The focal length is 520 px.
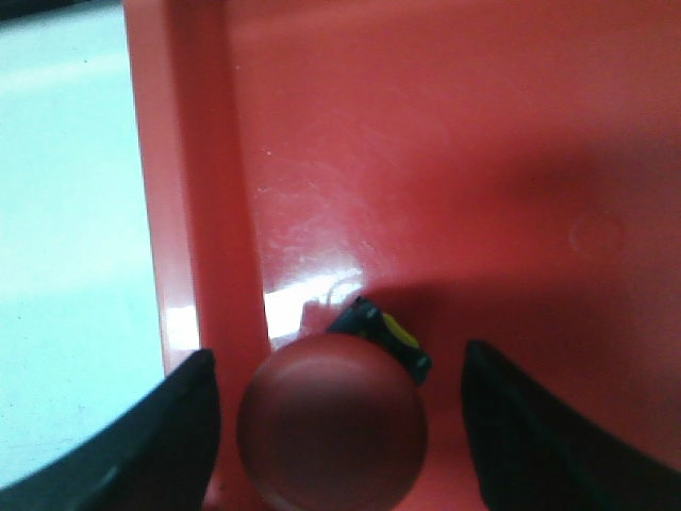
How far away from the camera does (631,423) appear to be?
0.554 ft

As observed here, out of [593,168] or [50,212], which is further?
[50,212]

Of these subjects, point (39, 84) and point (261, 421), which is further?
point (39, 84)

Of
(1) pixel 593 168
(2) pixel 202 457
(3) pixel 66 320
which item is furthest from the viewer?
(3) pixel 66 320

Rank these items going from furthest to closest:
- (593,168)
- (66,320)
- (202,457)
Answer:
(66,320), (593,168), (202,457)

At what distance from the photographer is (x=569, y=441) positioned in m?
0.07

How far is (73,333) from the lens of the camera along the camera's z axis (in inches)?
7.69

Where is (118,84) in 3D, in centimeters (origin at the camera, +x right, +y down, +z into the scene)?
(-8.3, -6.0, 20.1)

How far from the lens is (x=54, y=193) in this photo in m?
0.20

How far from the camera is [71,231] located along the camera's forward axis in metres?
0.20

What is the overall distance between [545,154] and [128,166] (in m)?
0.15

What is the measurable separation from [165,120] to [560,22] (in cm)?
13.3

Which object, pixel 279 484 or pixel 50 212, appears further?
pixel 50 212

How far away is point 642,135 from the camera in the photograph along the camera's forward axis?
17.2 cm

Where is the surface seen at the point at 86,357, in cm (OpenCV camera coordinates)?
(-9.2, 4.2, 19.4)

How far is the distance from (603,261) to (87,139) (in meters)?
0.19

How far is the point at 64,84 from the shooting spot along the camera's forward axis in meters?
0.20

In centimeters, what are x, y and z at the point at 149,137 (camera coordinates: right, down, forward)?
(-5.8, -3.2, 16.2)

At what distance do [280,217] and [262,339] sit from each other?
0.140 ft

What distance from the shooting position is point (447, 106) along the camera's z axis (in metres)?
0.18

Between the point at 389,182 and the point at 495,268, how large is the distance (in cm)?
4.6

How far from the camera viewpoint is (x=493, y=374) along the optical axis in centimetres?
9.6

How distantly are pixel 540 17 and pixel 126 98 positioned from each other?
15.1cm
